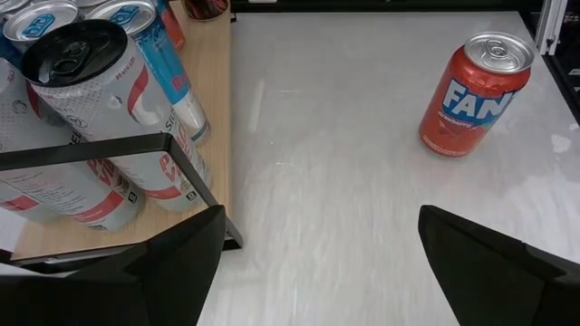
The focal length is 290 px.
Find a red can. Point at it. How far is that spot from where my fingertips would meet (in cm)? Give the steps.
Where the fingertips would meet: pixel (319, 217), depth ≈ 11.0 cm
Red can: pixel (486, 75), depth ≈ 24.2 cm
Forward = object depth - fingertip depth = 24.2 - 11.0 = 13.2 cm
Right of the fingertips ≈ 15.1 cm
Down from the fingertips ≈ -9.5 cm
Straight-line distance = √(forward² + right² + down²) = √(13.2² + 15.1² + (-9.5)²) = 22.2 cm
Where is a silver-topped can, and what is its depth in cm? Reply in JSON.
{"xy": [51, 14], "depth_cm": 21.8}
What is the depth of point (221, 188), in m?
0.282
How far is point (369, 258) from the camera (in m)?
0.285
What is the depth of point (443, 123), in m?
0.297
